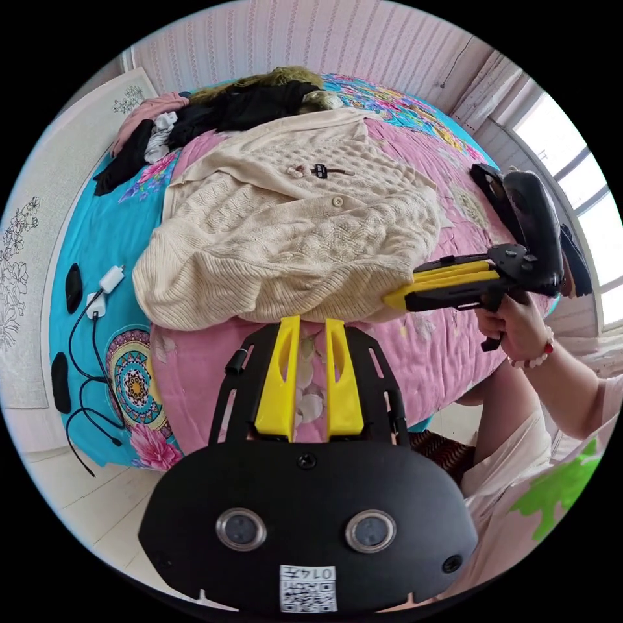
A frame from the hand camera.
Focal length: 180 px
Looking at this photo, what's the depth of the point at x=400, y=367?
approximately 0.246 meters
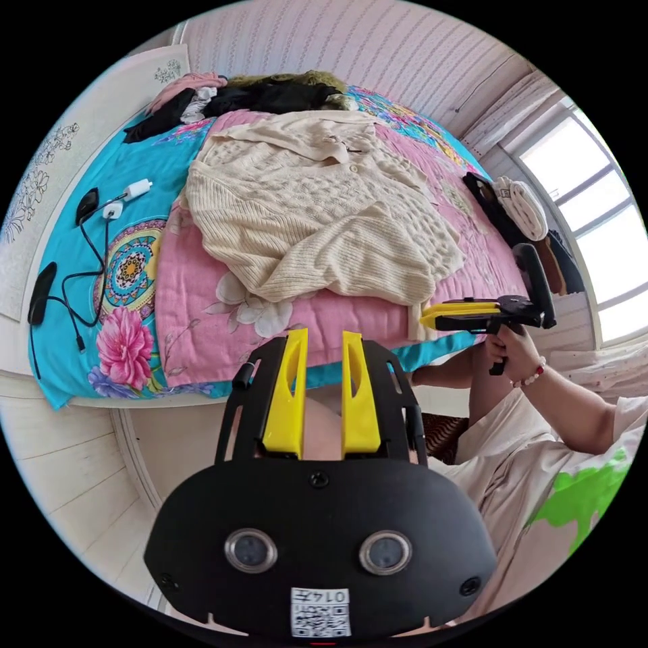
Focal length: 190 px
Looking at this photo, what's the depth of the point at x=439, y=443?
approximately 0.363 meters
